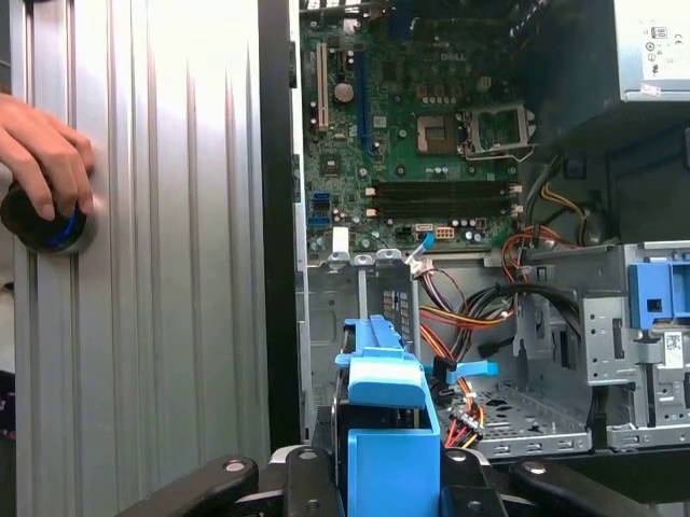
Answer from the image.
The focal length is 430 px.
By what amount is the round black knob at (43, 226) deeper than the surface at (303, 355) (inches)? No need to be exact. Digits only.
4
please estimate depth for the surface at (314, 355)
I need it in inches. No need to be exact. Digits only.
17
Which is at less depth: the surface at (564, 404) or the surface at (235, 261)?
surface at (564, 404)
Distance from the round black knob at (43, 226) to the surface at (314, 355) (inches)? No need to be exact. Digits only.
11
